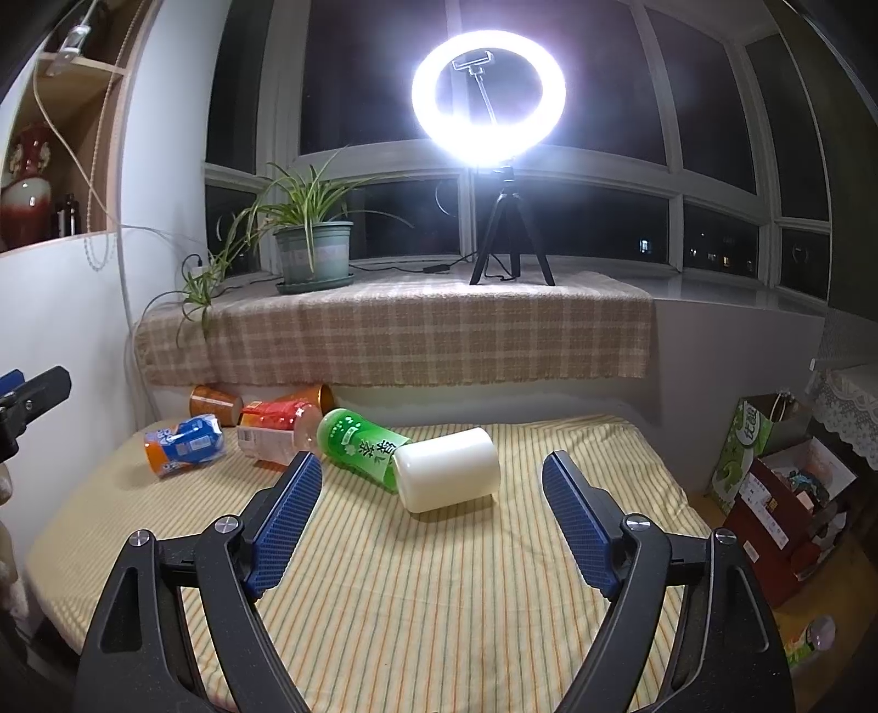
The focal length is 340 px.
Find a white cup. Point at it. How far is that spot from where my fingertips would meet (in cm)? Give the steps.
Where the fingertips would meet: pixel (435, 457), depth ≈ 12.9 cm
White cup: pixel (448, 469), depth ≈ 30.5 cm
Forward = object depth − fingertip depth = 30.5 − 12.9 = 17.6 cm
Right of the fingertips ≈ 1.3 cm
Down from the fingertips ≈ 6.1 cm
Total distance = √(forward² + right² + down²) = √(17.6² + 1.3² + 6.1²) = 18.7 cm
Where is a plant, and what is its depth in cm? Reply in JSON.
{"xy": [313, 242], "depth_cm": 51.7}
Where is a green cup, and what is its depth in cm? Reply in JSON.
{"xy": [357, 447], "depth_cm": 36.3}
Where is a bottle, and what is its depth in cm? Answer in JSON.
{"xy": [275, 434], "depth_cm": 36.0}
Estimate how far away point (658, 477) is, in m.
0.326
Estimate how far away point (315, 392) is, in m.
0.456
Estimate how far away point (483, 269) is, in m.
0.495
